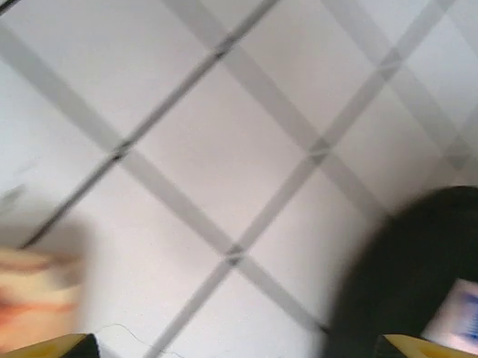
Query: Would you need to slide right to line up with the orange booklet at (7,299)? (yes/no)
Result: no
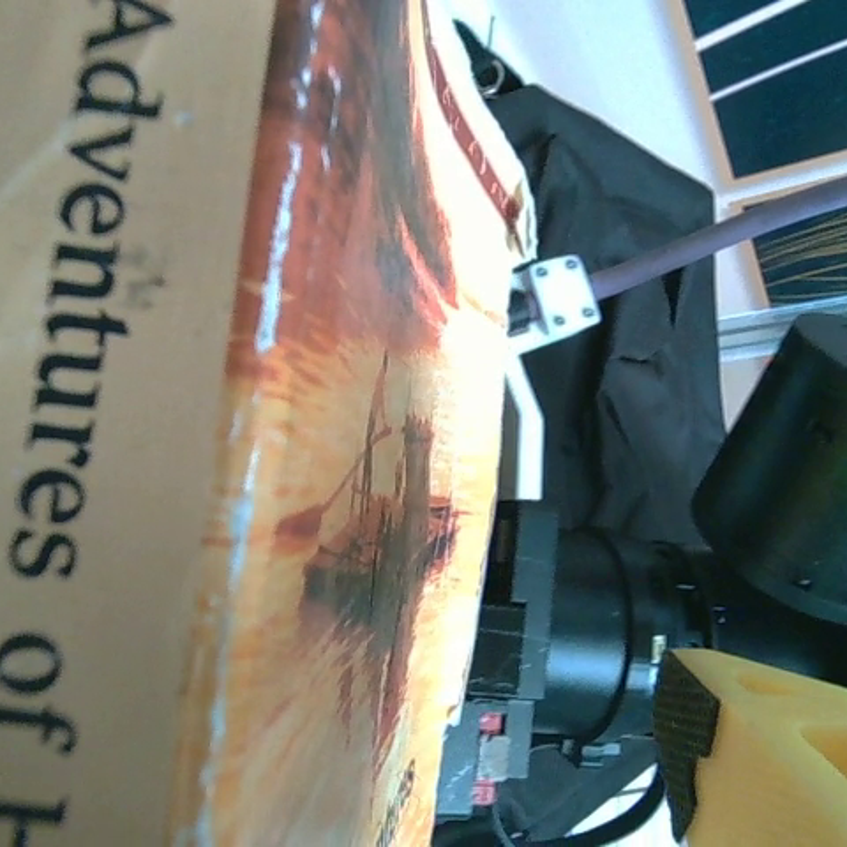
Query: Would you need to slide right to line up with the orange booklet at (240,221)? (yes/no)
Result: no
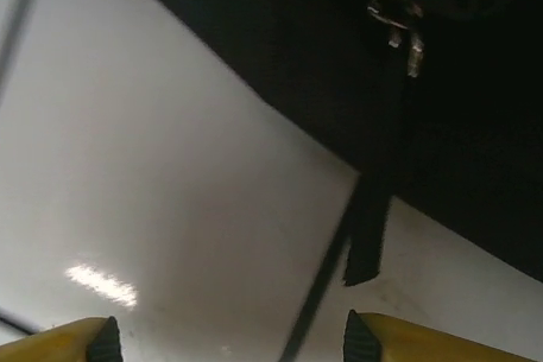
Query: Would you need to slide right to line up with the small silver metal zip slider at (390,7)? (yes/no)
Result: yes
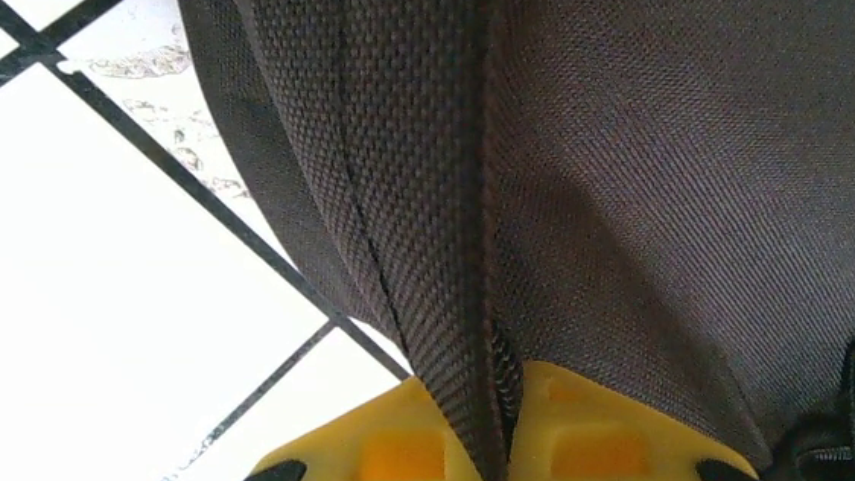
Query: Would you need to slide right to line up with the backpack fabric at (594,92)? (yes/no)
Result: yes
